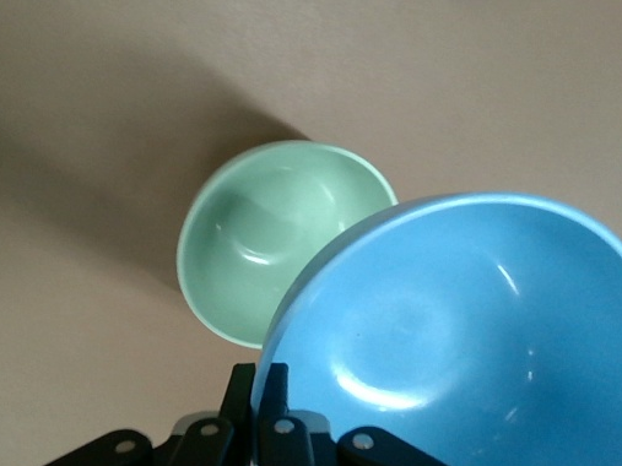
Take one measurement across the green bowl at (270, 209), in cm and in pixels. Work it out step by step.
Real span ≈ 12.1 cm
Edge pixels: (192, 308), (342, 148)
Span in the image = √((342 − 192)² + (308 − 148)²) = 219 px
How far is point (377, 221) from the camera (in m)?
0.13
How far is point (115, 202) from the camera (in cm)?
28.9
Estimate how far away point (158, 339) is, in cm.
33.9
